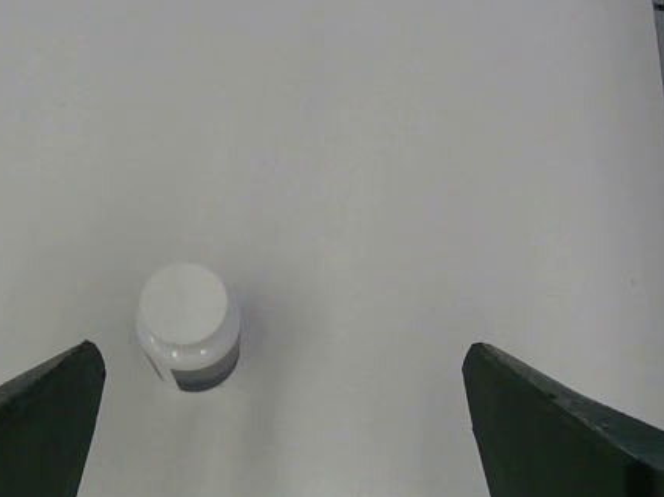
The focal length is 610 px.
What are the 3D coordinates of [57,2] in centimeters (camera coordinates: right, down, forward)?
(-19.6, -17.6, 42.6)

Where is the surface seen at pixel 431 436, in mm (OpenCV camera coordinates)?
(57, 108, 346)

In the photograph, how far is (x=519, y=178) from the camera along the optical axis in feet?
1.399

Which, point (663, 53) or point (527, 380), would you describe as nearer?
point (527, 380)

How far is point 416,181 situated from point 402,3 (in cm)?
15.5

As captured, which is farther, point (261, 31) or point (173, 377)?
point (261, 31)

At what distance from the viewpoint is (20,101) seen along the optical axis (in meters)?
0.390

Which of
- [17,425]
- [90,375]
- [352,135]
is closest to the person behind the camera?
[17,425]

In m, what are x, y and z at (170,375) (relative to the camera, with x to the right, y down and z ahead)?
(-0.081, 0.064, 0.298)

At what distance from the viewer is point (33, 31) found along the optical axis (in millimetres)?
413

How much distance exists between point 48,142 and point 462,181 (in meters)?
0.274

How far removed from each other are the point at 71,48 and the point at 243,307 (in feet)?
0.727

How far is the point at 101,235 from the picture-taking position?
14.26 inches

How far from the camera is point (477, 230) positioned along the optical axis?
404mm

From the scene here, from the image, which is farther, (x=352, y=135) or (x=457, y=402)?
(x=352, y=135)

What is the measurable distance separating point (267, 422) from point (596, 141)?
30.9 centimetres

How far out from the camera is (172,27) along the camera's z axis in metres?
0.432

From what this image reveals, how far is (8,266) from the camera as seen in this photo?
0.346 m

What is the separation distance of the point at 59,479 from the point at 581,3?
52.3 cm

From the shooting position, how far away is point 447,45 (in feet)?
1.523

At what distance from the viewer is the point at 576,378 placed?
374 millimetres

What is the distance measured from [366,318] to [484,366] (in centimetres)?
23.2

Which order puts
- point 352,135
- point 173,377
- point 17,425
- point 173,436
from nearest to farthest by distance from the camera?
point 17,425 < point 173,377 < point 173,436 < point 352,135
